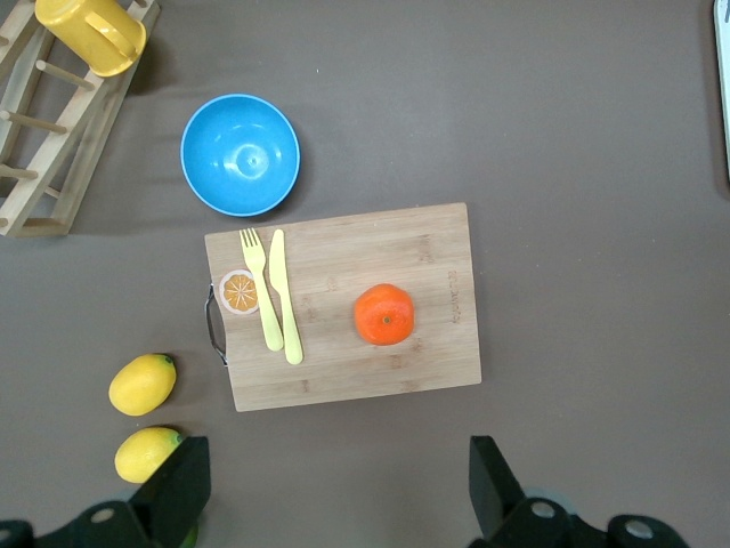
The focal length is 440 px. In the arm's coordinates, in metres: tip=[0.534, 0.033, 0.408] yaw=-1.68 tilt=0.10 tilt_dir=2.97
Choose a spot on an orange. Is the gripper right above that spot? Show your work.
Orange: at (383, 308)
Going straight down, the gripper lands at: (362, 270)
Gap right in the image ≈ 0.025 m
Gap up in the image ≈ -0.035 m
Image right, in the arm's axes = (cos(yaw), sin(yaw)) = (cos(-1.68), sin(-1.68)) = (-0.109, -0.994)
Image up, in the arm's axes = (-sin(yaw), cos(yaw)) = (0.994, -0.109)
Move = gap right · image right + gap up · image up = 0.025 · (-0.109, -0.994) + (-0.035) · (0.994, -0.109) = (-0.038, -0.021) m
Goal = tip + move = (0.534, 0.033) + (-0.038, -0.021) = (0.496, 0.012) m
Distance to move = √((-0.038)² + (-0.021)²) = 0.043 m
Lined up (within 0.02 m)? 0.043 ≥ 0.02, so no
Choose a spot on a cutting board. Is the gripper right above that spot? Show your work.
Cutting board: at (416, 250)
Going straight down, the gripper lands at: (362, 270)
Gap right in the image ≈ 0.068 m
Gap up in the image ≈ 0.024 m
Image right, in the arm's axes = (cos(yaw), sin(yaw)) = (cos(-1.68), sin(-1.68)) = (-0.109, -0.994)
Image up, in the arm's axes = (-sin(yaw), cos(yaw)) = (0.994, -0.109)
Move = gap right · image right + gap up · image up = 0.068 · (-0.109, -0.994) + 0.024 · (0.994, -0.109) = (0.016, -0.070) m
Goal = tip + move = (0.534, 0.033) + (0.016, -0.070) = (0.550, -0.037) m
Distance to move = √(0.016² + (-0.070)²) = 0.072 m
Lined up (within 0.02 m)? 0.072 ≥ 0.02, so no
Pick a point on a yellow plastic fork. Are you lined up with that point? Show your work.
Yellow plastic fork: at (254, 256)
Going straight down, the gripper lands at: (362, 270)
Gap right in the image ≈ -0.132 m
Gap up in the image ≈ 0.021 m
Image right, in the arm's axes = (cos(yaw), sin(yaw)) = (cos(-1.68), sin(-1.68)) = (-0.109, -0.994)
Image up, in the arm's axes = (-sin(yaw), cos(yaw)) = (0.994, -0.109)
Move = gap right · image right + gap up · image up = -0.132 · (-0.109, -0.994) + 0.021 · (0.994, -0.109) = (0.035, 0.129) m
Goal = tip + move = (0.534, 0.033) + (0.035, 0.129) = (0.569, 0.162) m
Distance to move = √(0.035² + 0.129²) = 0.134 m
Lined up (within 0.02 m)? 0.134 ≥ 0.02, so no
